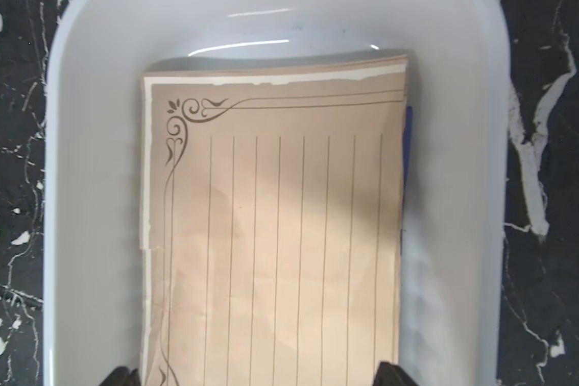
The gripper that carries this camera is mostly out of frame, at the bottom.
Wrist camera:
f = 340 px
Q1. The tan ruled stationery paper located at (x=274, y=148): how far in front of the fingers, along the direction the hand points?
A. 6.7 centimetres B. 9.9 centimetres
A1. B.

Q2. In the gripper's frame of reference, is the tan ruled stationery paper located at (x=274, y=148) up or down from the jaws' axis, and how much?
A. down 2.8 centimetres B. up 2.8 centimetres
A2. B.

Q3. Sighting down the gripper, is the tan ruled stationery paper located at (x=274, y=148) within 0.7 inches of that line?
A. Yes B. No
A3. B.

